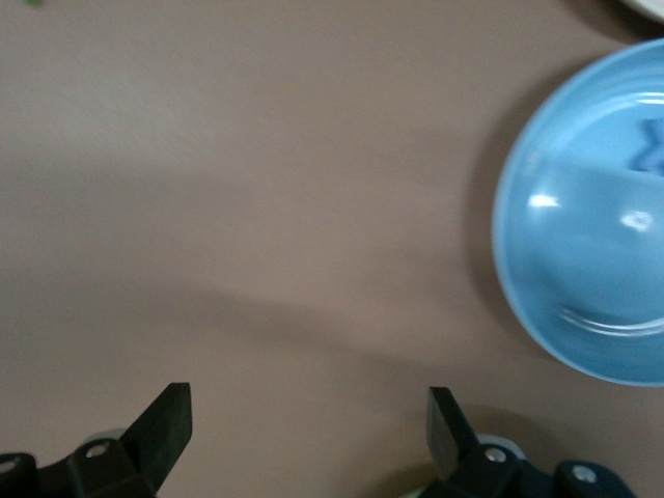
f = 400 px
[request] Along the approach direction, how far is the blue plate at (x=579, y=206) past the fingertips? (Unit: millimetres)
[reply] Around 94 millimetres.
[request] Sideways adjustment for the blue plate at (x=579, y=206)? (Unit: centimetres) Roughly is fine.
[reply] Right: 16 centimetres.
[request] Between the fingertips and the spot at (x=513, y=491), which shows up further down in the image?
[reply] The spot at (x=513, y=491).
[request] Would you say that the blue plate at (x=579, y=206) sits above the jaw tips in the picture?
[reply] Yes.
